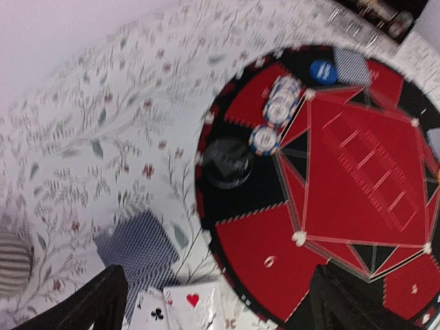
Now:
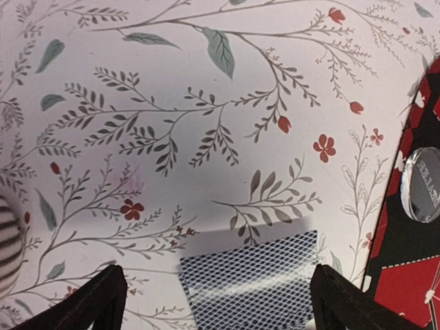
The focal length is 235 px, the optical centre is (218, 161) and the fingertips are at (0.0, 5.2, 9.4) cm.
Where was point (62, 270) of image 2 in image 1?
[50, 270]
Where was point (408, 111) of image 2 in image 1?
[201, 129]
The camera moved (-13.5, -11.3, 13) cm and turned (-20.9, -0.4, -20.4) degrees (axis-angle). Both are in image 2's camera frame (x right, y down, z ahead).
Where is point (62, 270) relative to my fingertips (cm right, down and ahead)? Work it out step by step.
Match in image 1: (50, 270)
Lens distortion: large, but it has little effect on this depth
Without the rotation = (50, 270) rotated by (20.9, 0.4, 20.4) degrees = (49, 119)
Disparity in y = 119 - 270 = -151 px
Pixels from centre = 119 - 161 = -42 px
Depth = (focal length * move down - pixels from centre * move ahead) / disparity = (235 * (-11.3) - (-42) * 13) / (-151) = (-2655.5 - (-546)) / (-151) = -2109.5 / (-151) = 14.0 cm
Right of the camera: about -12.0 cm
Down from the camera: about 8.4 cm
Offset = (right, down, depth) - fingertips = (-12.0, 8.4, 14.0) - (0.0, 5.2, 9.4) = (-12.0, 3.2, 4.6) cm
Between the fingers? no
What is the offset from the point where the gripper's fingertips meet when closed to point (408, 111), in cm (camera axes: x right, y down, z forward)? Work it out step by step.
Match in image 1: (201, 129)
Lens distortion: too large to triangulate
Estimated depth: about 14.1 cm
Right of the camera: about 15.1 cm
Down from the camera: about -4.0 cm
Offset = (right, down, depth) - fingertips = (15.1, -4.0, 14.1) - (0.0, 5.2, 9.4) = (15.1, -9.2, 4.7) cm
Between the fingers? no
